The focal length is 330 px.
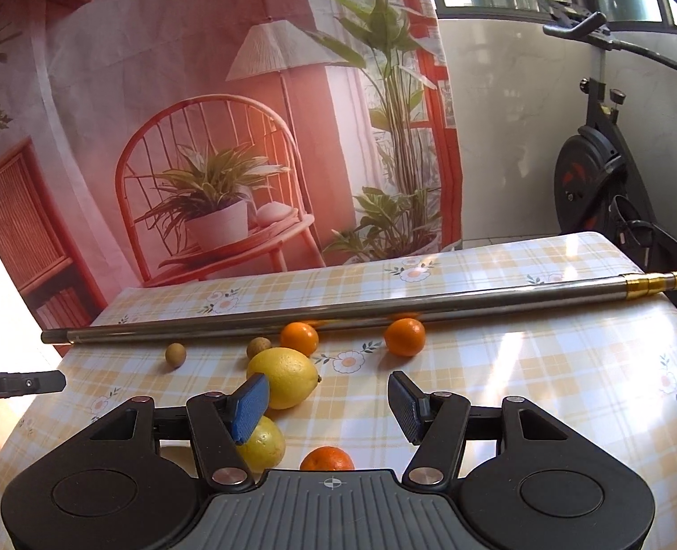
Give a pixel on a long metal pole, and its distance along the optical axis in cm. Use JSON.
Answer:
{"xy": [344, 312], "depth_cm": 34.8}

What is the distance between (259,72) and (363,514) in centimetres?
74.4

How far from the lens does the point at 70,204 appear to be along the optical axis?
0.514 m

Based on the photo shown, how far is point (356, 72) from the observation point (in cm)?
69.6

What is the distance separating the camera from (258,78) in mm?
603

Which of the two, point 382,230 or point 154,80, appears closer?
point 154,80

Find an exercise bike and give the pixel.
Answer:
[608, 167]

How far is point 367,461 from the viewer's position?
22.4 cm

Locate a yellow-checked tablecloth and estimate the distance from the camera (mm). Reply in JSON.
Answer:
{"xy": [545, 390], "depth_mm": 233}

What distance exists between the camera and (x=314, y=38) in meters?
0.613

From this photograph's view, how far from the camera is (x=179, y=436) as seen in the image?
0.080 m

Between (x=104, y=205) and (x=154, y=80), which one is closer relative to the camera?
(x=154, y=80)

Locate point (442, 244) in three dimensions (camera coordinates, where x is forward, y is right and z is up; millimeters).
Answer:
(1025, 331, 99)

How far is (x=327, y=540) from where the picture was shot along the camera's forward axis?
1.55 inches

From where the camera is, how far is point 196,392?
322mm

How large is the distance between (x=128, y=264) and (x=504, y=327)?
28.34 inches

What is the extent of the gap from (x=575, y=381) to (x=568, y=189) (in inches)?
43.87

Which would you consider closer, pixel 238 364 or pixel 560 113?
pixel 238 364

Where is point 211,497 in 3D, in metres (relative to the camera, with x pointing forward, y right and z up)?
(0.048, -0.023, -0.040)

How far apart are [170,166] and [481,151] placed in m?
1.146
